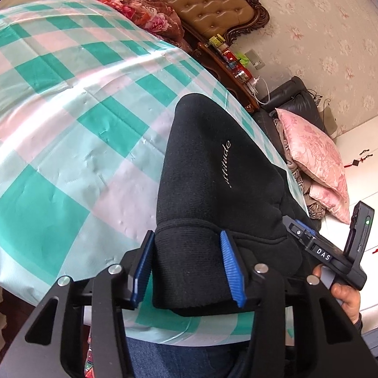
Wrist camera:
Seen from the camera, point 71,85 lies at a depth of 0.129 metres.
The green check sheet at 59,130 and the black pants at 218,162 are 0.152 metres apart.
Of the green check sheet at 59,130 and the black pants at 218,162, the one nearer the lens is the green check sheet.
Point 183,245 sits 0.102 metres from the camera.
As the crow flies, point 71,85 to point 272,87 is 1.625 metres.
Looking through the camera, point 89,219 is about 0.104 metres away.
